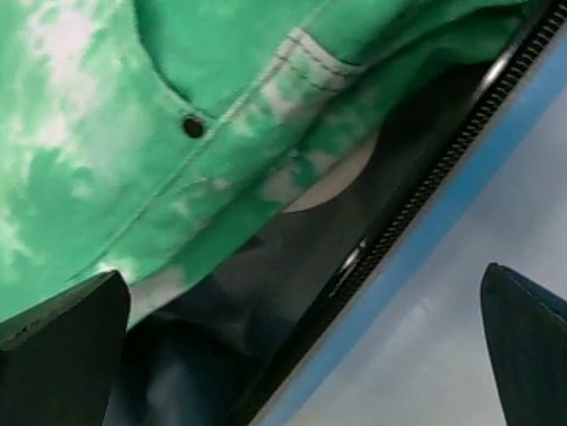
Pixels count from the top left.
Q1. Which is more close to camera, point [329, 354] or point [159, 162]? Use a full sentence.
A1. Between point [159, 162] and point [329, 354], the nearer to the camera turns out to be point [159, 162].

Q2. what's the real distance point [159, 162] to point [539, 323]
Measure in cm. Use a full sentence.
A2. The Euclidean distance from point [159, 162] to point [539, 323] measures 14.1 cm.

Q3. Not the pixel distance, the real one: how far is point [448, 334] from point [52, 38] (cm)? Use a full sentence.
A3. In the real scene, point [448, 334] and point [52, 38] are separated by 19.7 cm, point to point.

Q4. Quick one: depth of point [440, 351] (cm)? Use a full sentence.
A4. The distance between the camera and point [440, 351] comes out to 26.3 cm.

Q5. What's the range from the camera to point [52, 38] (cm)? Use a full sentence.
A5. Point [52, 38] has a depth from the camera of 22.5 cm.

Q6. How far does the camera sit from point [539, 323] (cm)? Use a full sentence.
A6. From the viewpoint of this photo, point [539, 323] is 10.4 cm away.

